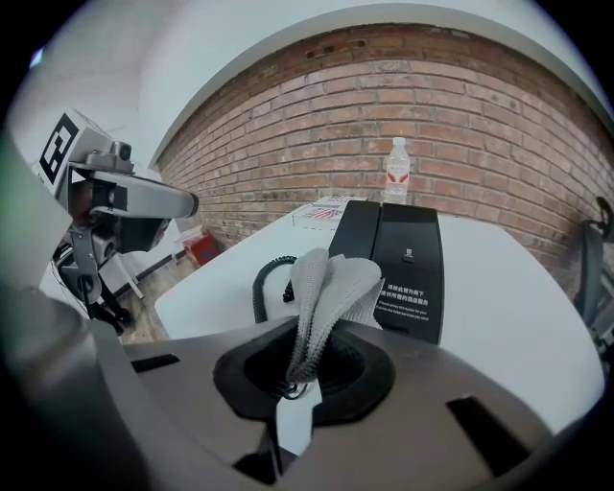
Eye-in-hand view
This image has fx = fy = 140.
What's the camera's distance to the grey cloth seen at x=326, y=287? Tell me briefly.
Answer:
Estimated at 10.7 centimeters.
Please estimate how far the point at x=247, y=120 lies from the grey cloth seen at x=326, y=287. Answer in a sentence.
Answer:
The distance is about 84.3 centimeters.
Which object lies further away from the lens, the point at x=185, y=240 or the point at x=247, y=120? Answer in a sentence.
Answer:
My answer is the point at x=185, y=240.
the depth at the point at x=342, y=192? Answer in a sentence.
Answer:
It's about 54.2 centimeters away.
